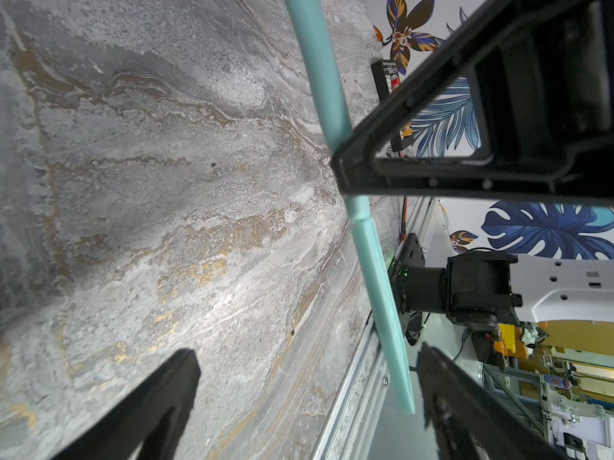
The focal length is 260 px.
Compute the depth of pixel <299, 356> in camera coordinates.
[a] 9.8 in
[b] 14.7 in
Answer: a
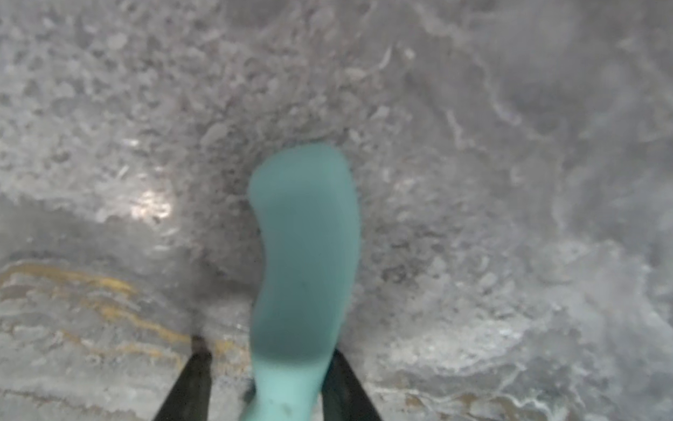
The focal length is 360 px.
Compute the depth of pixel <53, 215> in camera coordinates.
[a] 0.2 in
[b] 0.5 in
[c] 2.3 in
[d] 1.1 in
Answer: c
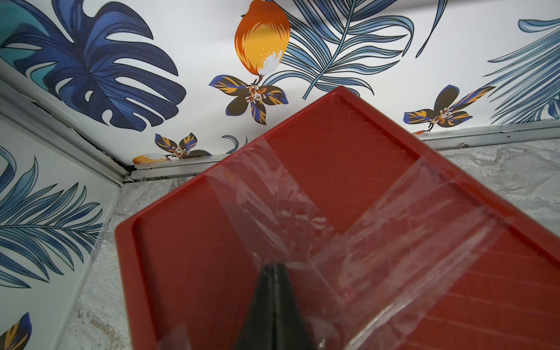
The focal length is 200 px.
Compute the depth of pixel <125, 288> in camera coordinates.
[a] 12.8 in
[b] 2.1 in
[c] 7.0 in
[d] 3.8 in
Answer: d
